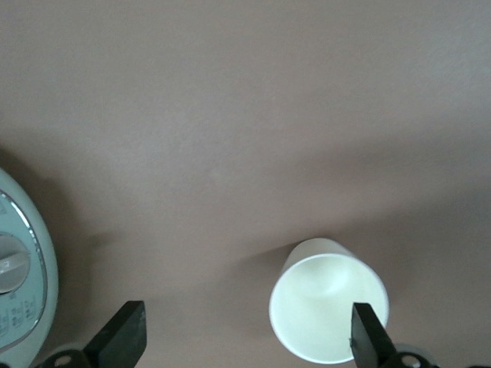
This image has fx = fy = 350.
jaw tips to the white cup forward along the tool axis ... 0.142 metres.
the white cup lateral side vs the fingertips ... Right.
